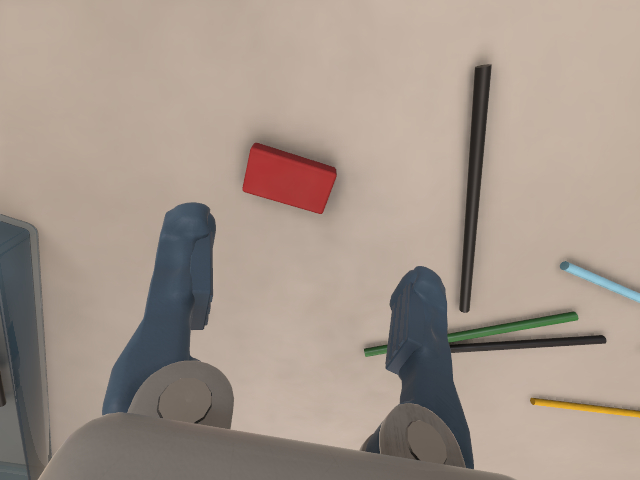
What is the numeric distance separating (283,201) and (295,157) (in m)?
0.027

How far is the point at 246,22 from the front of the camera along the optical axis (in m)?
0.147

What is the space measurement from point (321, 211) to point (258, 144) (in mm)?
52

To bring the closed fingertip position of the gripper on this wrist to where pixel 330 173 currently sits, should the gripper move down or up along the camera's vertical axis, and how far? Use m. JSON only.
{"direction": "up", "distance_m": 0.044}

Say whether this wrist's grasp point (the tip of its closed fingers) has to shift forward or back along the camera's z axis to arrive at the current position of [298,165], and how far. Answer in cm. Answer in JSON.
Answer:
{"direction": "forward", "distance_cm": 5.0}

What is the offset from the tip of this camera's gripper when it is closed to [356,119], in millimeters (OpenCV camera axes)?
(24, -73, 48)

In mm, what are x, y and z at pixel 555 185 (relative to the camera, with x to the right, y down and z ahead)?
(144, -33, 191)

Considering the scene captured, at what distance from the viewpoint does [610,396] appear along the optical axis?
1.036 ft

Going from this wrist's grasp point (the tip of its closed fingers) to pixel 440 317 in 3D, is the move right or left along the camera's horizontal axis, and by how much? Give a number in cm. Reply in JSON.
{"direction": "right", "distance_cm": 4.5}

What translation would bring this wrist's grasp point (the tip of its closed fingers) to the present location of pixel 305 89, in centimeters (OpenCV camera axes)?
(-0.4, -8.5, 4.0)

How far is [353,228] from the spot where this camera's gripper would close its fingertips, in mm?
91

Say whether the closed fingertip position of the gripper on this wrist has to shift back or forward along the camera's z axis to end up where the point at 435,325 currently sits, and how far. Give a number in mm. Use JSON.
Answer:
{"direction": "back", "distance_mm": 19}

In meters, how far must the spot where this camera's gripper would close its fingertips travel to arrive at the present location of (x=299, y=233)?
0.090

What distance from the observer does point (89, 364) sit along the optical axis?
29.3cm

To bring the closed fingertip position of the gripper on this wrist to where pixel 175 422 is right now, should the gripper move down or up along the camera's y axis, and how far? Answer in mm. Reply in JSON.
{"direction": "down", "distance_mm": 18}

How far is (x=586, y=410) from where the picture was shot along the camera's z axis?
318 mm

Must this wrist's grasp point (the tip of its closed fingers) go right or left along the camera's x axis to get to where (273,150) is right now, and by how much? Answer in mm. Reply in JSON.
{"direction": "left", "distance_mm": 22}

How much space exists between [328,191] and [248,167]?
47 mm

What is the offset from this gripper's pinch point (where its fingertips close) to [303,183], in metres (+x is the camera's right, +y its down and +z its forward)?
(-0.006, -0.039, 0.056)

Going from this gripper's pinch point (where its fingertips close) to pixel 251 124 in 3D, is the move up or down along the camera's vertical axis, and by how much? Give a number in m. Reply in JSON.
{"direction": "up", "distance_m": 0.071}
